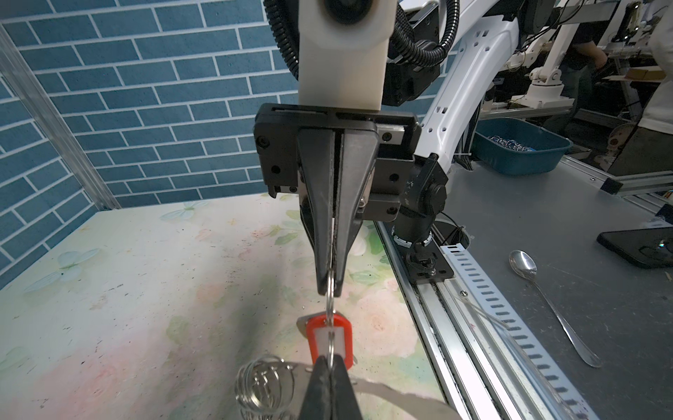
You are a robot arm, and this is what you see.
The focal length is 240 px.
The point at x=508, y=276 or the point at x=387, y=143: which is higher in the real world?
point at x=387, y=143
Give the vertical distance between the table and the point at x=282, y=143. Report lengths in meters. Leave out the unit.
0.247
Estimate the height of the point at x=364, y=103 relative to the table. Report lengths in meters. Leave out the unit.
0.261
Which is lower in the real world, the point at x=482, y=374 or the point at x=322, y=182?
point at x=482, y=374
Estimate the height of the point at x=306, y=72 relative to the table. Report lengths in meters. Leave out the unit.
0.279
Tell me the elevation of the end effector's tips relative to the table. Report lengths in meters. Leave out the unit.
0.194
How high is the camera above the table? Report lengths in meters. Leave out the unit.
0.290
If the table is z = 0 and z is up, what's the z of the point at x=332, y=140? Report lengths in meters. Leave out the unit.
0.251
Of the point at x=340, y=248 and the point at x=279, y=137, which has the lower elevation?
point at x=340, y=248
